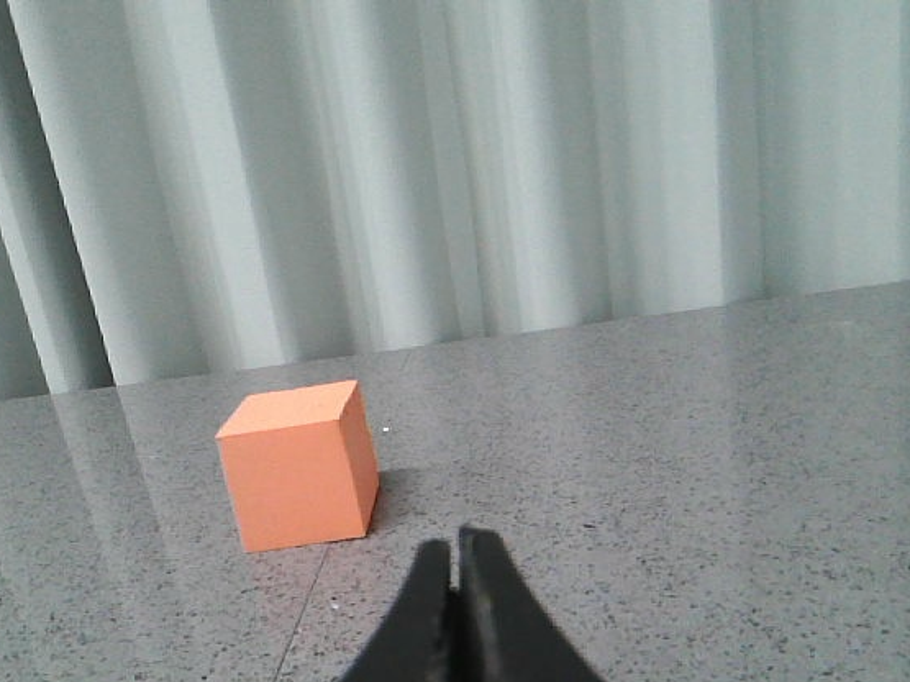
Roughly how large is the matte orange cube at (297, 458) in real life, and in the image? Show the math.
True span ≈ 8.0 cm
Opposite edges: (288, 391), (310, 543)
Span in pixels = √((310 - 288)² + (543 - 391)²) = 154 px
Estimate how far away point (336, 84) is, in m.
0.664
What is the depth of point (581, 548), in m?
0.349
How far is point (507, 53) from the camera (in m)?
0.639
